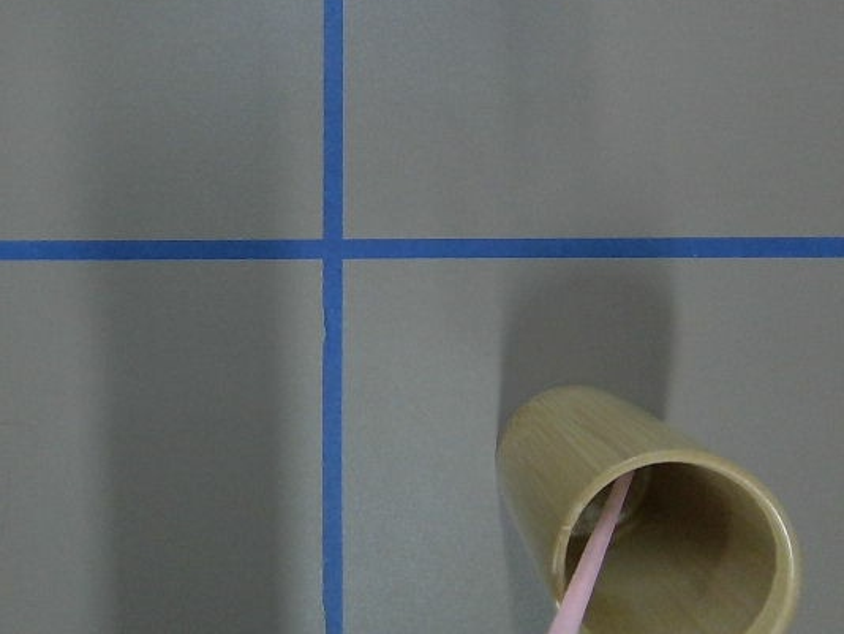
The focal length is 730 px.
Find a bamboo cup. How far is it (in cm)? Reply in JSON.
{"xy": [702, 562], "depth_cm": 28.6}
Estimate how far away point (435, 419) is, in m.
0.368
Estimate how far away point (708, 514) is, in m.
0.292
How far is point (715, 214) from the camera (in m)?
0.363
